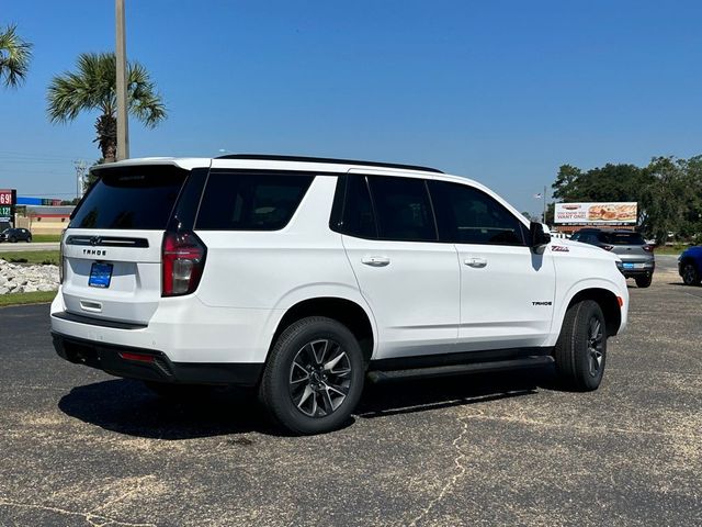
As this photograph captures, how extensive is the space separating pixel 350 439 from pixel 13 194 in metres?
52.5

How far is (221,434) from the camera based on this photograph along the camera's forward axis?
525cm

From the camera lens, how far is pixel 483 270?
19.6 feet

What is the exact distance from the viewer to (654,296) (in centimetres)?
1739

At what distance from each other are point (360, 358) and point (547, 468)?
5.07 feet

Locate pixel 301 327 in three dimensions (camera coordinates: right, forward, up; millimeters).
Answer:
(-347, 5051, -446)

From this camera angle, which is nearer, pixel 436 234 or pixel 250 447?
pixel 250 447

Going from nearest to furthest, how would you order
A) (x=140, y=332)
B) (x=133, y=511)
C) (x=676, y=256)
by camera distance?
(x=133, y=511), (x=140, y=332), (x=676, y=256)

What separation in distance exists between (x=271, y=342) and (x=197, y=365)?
535mm

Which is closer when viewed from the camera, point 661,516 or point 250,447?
point 661,516

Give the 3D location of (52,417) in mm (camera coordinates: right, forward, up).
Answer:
(-2324, 5656, -1198)

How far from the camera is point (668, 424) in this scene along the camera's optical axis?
5629 millimetres

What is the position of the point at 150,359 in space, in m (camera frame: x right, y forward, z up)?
(-1.28, 4.66, -0.62)

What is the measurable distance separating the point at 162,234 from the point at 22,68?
57.0 ft

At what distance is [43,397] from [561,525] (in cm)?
457

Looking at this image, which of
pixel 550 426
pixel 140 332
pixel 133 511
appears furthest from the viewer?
pixel 550 426

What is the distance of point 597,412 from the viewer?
19.7ft

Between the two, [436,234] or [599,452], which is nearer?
[599,452]

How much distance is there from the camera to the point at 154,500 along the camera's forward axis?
3.95 m

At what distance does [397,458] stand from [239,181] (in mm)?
2140

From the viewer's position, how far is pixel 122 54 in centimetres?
1328

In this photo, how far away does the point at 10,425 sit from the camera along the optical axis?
17.8 feet

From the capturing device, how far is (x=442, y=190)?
19.8 ft
